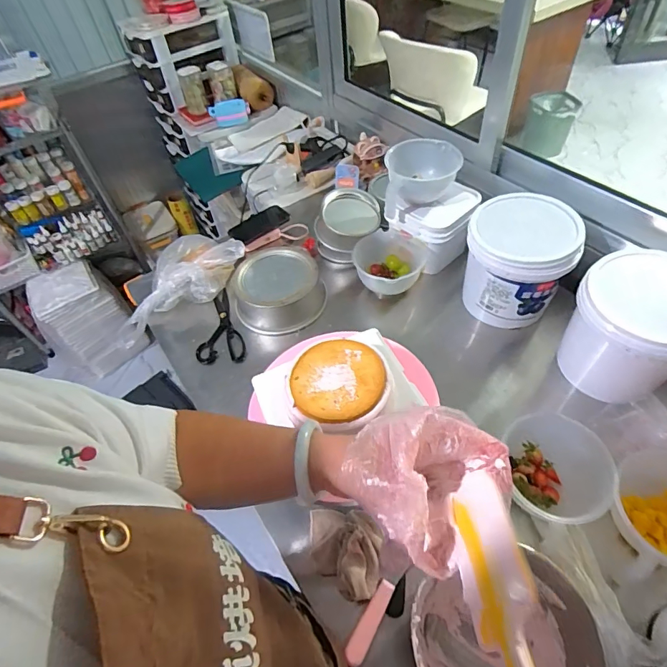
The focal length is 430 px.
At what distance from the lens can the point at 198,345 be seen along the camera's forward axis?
0.944 m

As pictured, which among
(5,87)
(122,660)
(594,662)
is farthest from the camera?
(5,87)

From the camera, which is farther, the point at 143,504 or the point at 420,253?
the point at 420,253

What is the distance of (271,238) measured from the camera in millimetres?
1102

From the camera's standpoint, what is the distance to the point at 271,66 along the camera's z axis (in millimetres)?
1594

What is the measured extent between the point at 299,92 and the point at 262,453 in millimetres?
1465

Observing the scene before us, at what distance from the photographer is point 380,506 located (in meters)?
0.334

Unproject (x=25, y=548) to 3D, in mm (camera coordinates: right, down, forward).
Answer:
(-171, 119, 240)

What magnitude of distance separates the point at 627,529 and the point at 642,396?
248mm

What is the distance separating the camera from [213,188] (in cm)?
139.8

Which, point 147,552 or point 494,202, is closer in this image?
point 147,552

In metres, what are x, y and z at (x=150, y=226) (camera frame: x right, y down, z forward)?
(-0.819, -0.477, 1.936)

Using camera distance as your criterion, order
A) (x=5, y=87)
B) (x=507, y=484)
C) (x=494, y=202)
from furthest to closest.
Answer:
(x=5, y=87)
(x=494, y=202)
(x=507, y=484)

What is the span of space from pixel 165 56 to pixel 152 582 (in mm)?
1746

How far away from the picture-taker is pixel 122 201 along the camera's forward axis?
2.152m

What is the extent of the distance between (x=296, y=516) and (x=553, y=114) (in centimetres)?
256.9

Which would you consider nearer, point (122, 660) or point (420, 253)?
point (122, 660)

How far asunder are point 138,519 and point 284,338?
64.7 centimetres

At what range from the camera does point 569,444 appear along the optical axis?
0.667 metres

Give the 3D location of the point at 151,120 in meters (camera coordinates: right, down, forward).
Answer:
(-0.802, -0.942, 1.913)

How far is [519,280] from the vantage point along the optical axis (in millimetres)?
766

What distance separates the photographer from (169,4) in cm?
154.1

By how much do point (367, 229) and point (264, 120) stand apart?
2.719ft
